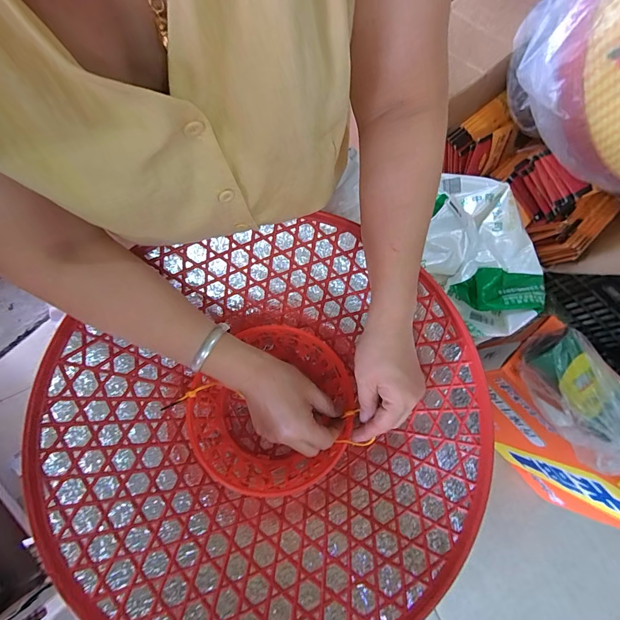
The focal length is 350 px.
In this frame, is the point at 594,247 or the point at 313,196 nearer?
the point at 313,196

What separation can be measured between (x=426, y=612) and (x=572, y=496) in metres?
0.732

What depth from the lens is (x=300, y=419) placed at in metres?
0.349

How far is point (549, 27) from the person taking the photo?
55.2 centimetres

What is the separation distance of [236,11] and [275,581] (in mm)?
430

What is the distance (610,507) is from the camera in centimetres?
69.7

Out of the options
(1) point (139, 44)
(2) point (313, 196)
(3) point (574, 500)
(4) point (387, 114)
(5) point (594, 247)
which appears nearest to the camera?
(1) point (139, 44)

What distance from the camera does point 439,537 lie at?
1.036ft

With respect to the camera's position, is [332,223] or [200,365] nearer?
[200,365]

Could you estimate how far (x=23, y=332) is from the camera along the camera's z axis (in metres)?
1.007

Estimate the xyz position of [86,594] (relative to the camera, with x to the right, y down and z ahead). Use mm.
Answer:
(-178, 227, 279)

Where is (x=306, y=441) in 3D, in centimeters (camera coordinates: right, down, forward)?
(-0.4, 13.4, 35.7)

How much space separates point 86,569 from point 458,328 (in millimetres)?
395

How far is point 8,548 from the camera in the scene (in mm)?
220

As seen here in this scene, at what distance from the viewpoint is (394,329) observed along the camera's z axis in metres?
0.326

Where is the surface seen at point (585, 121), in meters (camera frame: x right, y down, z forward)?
(0.438, -0.299, 0.556)

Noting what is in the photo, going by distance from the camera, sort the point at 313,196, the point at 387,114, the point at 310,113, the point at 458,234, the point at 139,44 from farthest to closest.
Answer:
the point at 458,234 > the point at 313,196 > the point at 387,114 > the point at 310,113 > the point at 139,44

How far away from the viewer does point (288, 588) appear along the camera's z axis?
0.319m

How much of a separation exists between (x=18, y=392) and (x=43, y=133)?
1.067m

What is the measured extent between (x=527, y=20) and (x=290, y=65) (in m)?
0.691

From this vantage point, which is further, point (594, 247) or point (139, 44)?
point (594, 247)

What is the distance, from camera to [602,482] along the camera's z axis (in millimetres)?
651

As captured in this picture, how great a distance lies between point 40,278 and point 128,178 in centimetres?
12.6
